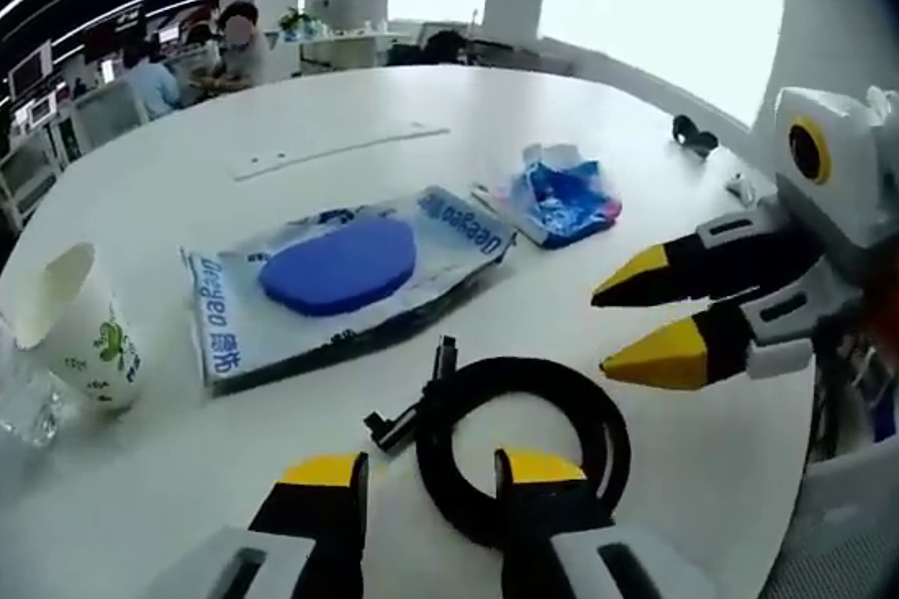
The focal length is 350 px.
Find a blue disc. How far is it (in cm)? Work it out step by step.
Location: (351, 267)
Endpoints: (271, 298), (413, 242)
Size in the image = sqrt((413 - 271)**2 + (298 - 242)**2) = 153 px
Actual size ~ 10.2 cm
Depth = focal length * actual size / size in the image = 350 * 10.2 / 153 = 23.3 cm
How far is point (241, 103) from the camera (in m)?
0.578
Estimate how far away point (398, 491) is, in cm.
14.2
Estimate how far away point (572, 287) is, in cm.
24.0
